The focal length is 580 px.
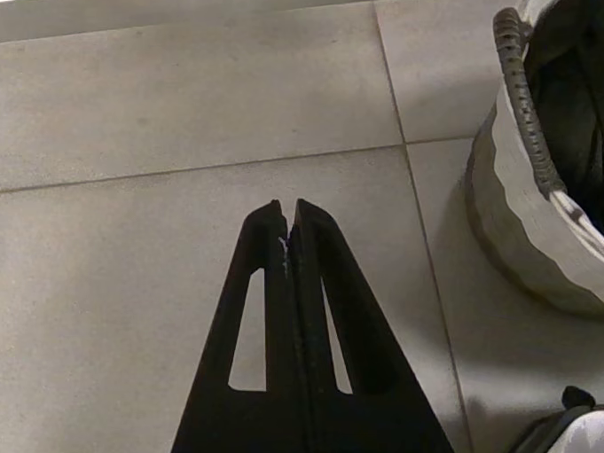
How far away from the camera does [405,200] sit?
74.0 centimetres

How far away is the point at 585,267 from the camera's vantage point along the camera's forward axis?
1.447 ft

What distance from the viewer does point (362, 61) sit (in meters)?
0.810

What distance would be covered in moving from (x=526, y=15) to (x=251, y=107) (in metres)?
0.401

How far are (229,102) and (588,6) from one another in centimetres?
42.9

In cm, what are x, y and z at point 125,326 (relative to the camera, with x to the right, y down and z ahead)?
(-20.7, 11.7, 66.3)

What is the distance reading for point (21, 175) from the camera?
2.371 feet

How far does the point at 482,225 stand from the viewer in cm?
66.2

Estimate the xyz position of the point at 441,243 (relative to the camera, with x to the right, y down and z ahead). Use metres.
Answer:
(0.167, 0.020, 0.723)

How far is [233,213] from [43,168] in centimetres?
25.8

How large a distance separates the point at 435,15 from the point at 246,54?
0.888 ft

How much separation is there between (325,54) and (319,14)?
0.068 metres

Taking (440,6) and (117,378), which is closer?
(117,378)

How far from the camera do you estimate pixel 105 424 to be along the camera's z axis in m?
0.624

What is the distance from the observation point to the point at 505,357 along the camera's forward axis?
0.679m

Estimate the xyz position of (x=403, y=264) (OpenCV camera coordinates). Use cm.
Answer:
(12.1, 4.5, 71.1)

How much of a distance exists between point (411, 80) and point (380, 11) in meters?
0.118

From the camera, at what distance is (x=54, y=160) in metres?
0.733

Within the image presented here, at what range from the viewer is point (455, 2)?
33.58 inches

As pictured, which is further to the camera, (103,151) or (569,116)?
(103,151)

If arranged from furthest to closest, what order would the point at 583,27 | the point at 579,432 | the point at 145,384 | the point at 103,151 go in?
the point at 103,151, the point at 145,384, the point at 583,27, the point at 579,432

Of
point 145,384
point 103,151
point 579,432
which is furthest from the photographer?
point 103,151

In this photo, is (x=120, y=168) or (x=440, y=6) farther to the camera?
(x=440, y=6)
